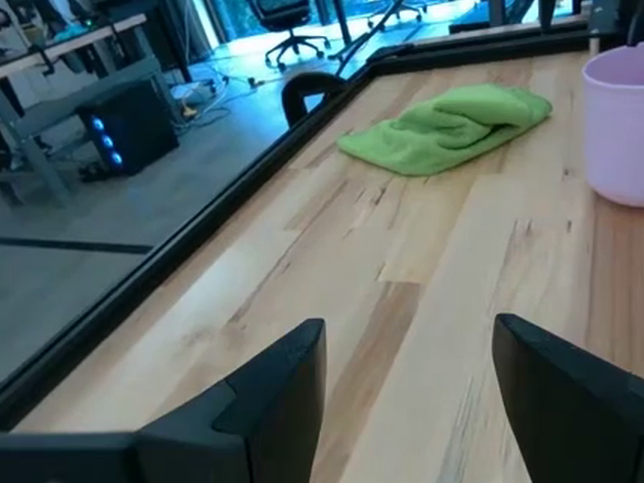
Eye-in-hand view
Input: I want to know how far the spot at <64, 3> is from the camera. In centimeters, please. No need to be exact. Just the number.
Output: 353
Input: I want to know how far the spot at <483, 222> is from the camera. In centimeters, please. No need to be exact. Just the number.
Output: 36
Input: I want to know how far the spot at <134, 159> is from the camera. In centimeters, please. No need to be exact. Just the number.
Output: 340
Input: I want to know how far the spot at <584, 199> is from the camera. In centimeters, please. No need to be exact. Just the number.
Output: 35
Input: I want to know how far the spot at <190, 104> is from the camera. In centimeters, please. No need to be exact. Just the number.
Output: 419
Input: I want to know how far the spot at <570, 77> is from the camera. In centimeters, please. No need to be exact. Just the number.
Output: 55
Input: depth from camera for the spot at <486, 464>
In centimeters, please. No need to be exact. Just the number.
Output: 21
